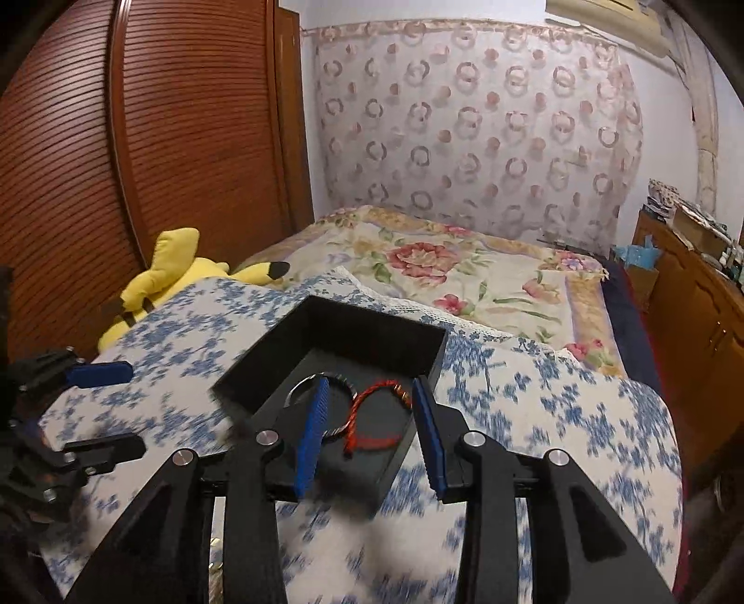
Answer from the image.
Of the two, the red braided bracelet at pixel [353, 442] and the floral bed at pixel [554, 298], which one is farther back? floral bed
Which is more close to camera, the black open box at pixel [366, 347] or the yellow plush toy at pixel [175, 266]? black open box
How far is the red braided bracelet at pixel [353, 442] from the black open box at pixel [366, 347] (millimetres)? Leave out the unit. 88
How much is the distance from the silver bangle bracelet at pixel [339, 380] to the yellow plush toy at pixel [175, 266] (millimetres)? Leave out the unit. 539
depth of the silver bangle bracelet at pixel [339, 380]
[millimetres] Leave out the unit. 243
